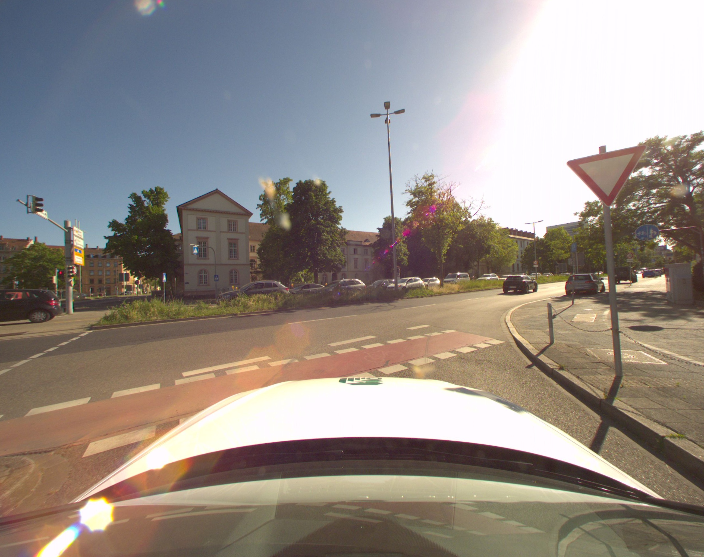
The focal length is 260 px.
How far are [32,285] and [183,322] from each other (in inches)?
4050

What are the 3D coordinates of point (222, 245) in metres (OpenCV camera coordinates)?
(-20.04, -4.61, 39.14)

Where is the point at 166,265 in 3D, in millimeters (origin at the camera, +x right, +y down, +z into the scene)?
(-25197, -1535, 34792)

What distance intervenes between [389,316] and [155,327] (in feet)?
28.5

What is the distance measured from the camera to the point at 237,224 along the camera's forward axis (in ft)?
133

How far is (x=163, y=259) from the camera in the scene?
34.2m

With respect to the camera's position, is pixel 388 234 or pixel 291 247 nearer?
pixel 291 247

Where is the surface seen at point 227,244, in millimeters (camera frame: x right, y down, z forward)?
(-19519, -4854, 39762)

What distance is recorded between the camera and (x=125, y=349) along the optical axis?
6230mm

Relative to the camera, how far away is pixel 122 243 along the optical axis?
31.9 m

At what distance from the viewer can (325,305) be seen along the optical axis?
1483 centimetres

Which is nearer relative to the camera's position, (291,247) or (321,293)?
(321,293)

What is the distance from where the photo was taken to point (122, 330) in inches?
354

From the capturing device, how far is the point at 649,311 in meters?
8.97

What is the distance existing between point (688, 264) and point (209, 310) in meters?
20.0

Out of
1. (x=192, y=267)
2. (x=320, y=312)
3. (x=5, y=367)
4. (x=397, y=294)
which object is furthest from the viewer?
(x=192, y=267)

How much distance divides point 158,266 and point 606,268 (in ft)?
326

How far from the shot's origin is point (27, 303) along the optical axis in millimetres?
11958

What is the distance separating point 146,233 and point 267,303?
111 feet

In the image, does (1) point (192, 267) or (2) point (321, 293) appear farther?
(1) point (192, 267)

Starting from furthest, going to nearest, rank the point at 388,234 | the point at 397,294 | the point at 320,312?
1. the point at 388,234
2. the point at 397,294
3. the point at 320,312

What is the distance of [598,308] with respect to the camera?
1061 centimetres

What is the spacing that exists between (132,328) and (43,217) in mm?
11687
